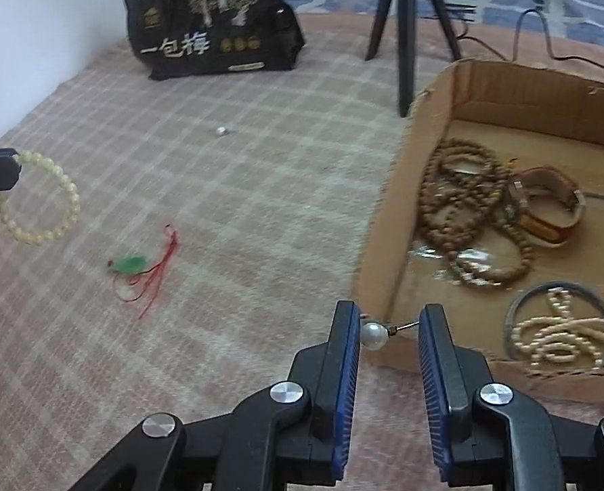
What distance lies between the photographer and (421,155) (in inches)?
11.02

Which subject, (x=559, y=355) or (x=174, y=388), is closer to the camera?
(x=559, y=355)

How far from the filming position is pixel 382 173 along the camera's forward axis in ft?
1.071

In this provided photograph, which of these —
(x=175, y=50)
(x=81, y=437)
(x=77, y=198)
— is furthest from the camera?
(x=175, y=50)

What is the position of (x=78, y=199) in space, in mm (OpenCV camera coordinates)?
(-235, -41, 386)

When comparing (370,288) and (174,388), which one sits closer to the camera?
(370,288)

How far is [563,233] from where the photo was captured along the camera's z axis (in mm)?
233

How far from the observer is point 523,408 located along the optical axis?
0.071 m

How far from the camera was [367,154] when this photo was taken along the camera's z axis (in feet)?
1.136

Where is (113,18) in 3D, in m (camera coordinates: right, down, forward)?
(-0.386, -0.414, 0.659)

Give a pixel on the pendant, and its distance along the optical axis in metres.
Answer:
[133,264], 0.312 metres

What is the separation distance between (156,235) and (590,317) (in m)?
0.319

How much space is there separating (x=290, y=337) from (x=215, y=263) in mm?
84

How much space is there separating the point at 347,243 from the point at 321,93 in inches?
8.47

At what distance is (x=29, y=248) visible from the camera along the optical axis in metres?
0.357

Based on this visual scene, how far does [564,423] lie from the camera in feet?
0.224

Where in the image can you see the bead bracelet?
(39,198)

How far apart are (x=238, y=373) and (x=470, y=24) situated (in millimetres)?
538

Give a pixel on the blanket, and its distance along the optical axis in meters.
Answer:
(217, 222), 0.323 meters

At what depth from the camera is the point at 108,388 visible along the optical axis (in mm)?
247
